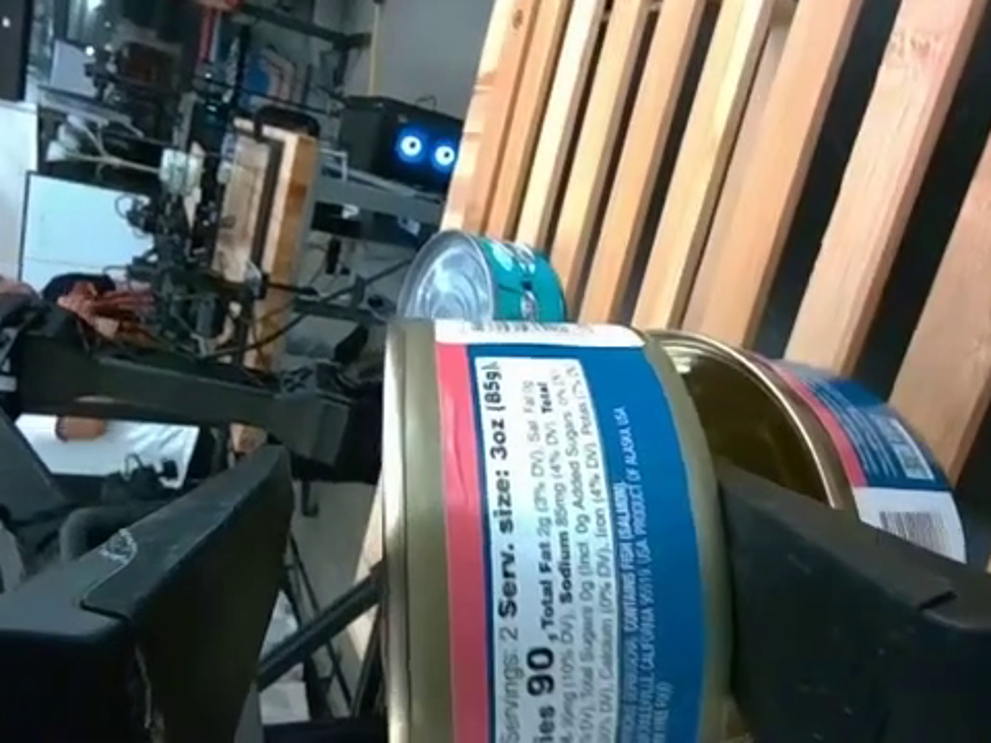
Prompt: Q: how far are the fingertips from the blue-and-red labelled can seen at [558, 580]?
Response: 0.028m.

